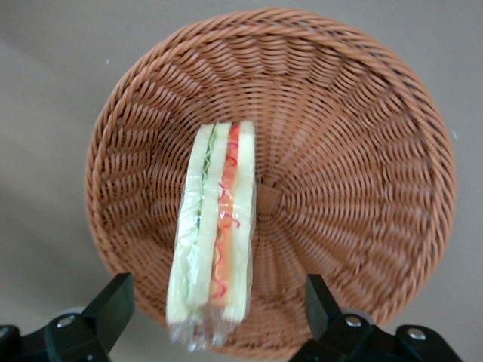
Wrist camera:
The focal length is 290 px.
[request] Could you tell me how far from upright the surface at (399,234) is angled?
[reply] 24 deg
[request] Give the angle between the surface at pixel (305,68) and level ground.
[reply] 60 deg
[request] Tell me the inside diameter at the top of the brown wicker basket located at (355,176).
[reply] 27.1cm
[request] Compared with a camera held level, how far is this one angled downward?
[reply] 75 deg
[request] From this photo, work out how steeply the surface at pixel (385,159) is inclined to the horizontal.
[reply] 63 deg
